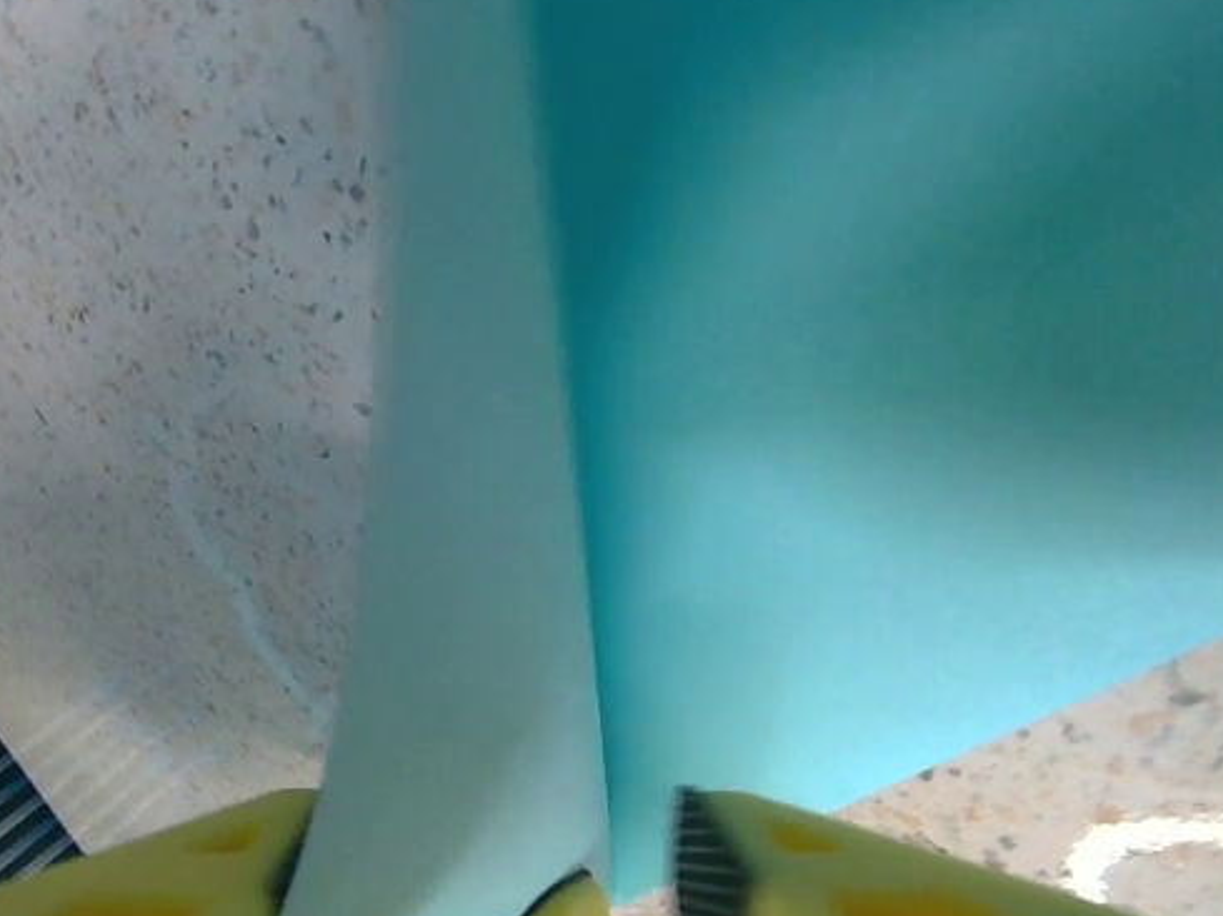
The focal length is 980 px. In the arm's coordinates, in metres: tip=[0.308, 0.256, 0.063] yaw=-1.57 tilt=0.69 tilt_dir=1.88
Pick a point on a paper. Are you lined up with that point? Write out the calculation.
Paper: pixel (906, 173)
Spot straight below the gripper: (764, 542)
Gap right in the image: about 0.007 m
Gap up in the image: about 0.050 m
Image right, in the arm's axes = (cos(yaw), sin(yaw)) = (cos(-1.57), sin(-1.57)) = (0.001, -1.000)
Image up, in the arm's axes = (-sin(yaw), cos(yaw)) = (1.000, 0.001)
Move = gap right * image right + gap up * image up = 0.007 * (0.001, -1.000) + 0.050 * (1.000, 0.001) = (0.050, -0.007) m
Target = tip + move = (0.308, 0.256) + (0.050, -0.007) = (0.358, 0.249) m
Distance to move = sqrt(0.050^2 + (-0.007)^2) = 0.050 m
Lined up (within 0.02 m)? 0.050 >= 0.02, so no
